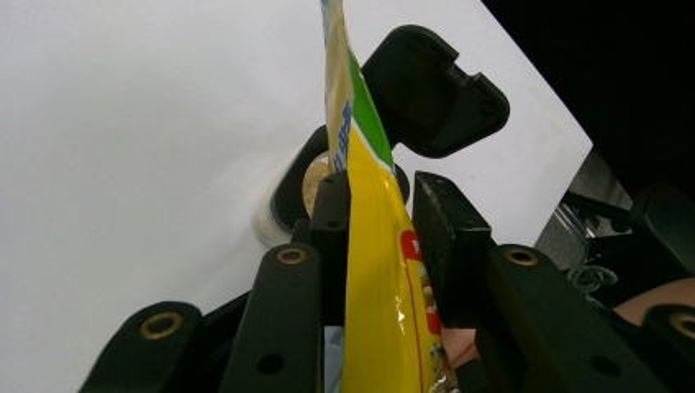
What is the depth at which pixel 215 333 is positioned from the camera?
6.7 centimetres

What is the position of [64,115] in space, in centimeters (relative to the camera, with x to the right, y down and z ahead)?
(-18.7, -5.3, 23.4)

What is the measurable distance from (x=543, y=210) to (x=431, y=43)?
308mm

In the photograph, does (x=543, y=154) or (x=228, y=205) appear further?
(x=543, y=154)

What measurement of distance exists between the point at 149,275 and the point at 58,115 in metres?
0.122

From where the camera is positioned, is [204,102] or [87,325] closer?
[87,325]

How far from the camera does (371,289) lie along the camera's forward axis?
0.243 ft

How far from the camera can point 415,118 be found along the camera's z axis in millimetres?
201

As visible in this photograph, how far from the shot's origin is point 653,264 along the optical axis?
1.245 feet

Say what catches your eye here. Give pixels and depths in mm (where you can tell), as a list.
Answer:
- packet (374,271): 76 mm
- container (315,176)

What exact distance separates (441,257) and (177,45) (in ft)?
0.913

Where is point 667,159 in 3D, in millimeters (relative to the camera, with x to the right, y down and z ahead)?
(985, -110, 1075)

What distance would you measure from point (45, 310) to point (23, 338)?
0.016m

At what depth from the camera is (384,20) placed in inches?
14.21

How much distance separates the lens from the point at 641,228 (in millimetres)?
367

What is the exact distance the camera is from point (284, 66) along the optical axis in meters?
0.306

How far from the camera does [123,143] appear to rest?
0.800ft

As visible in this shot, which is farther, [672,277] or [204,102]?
[672,277]
